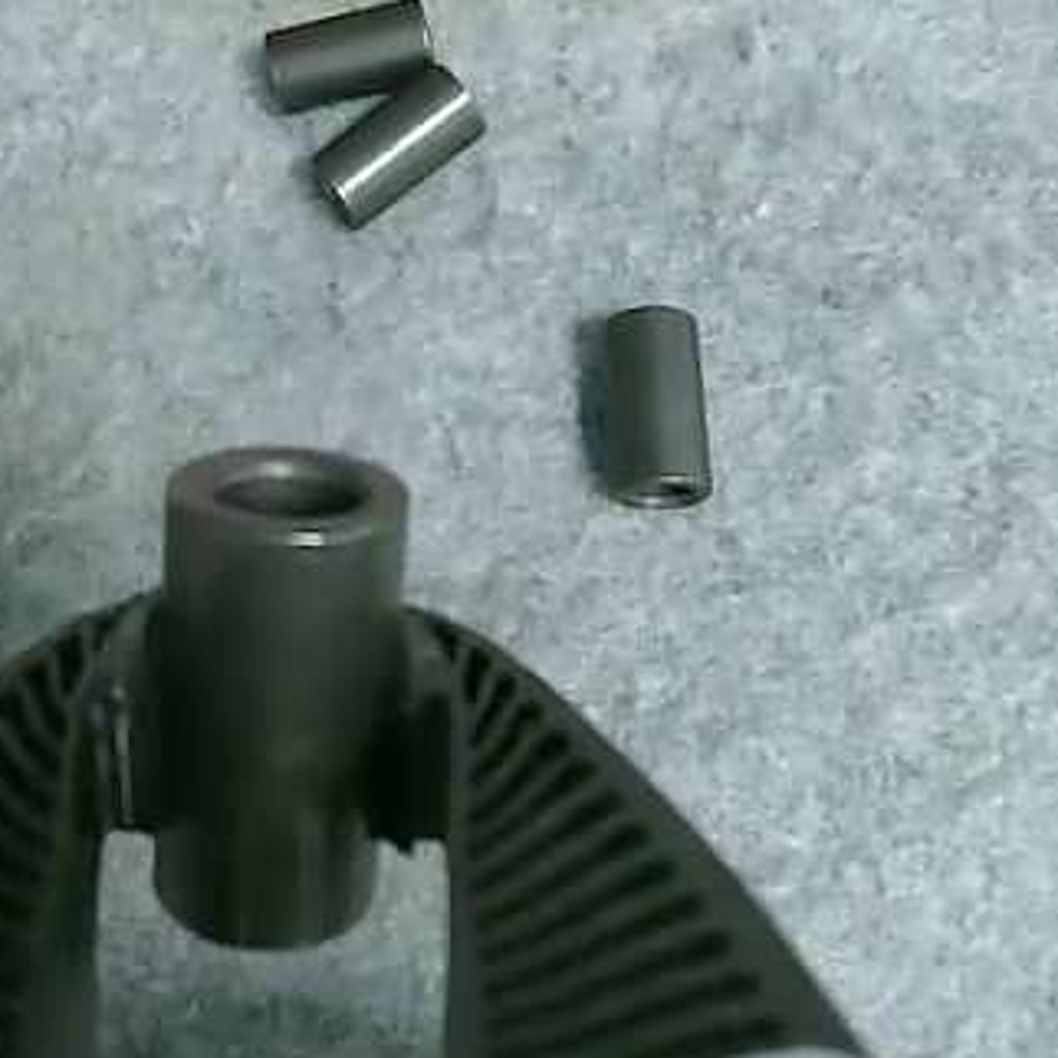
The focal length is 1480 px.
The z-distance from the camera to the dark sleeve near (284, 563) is 4.4 inches.
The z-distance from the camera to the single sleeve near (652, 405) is 10.4 inches.
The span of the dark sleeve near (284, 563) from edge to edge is 0.9 inches.
